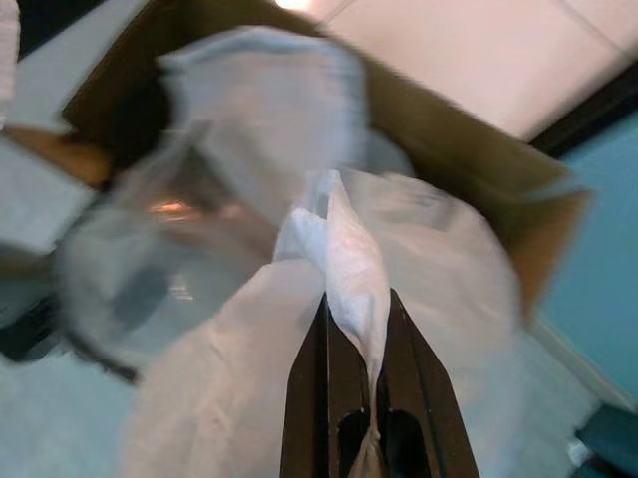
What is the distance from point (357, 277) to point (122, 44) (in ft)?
1.275

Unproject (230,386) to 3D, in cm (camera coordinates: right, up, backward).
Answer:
(-2.4, -4.2, -11.0)

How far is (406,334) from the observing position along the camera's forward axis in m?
0.078

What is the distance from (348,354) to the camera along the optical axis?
0.076 meters

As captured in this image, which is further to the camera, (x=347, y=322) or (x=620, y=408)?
(x=620, y=408)

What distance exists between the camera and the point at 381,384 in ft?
0.238

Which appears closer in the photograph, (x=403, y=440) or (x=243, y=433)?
(x=403, y=440)

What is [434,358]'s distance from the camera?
76 mm

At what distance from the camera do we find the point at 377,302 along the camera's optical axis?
8.0cm

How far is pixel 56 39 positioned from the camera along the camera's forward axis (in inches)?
32.67

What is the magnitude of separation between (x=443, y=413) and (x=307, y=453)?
2.4 centimetres

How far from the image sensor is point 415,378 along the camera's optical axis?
0.072 metres

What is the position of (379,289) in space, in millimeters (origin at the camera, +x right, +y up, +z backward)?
(12, -12, -82)

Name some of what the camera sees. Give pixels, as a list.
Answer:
- box (469,168)

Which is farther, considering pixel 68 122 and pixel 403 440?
pixel 68 122

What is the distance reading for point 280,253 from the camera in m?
0.136

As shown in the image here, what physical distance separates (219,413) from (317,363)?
46 mm
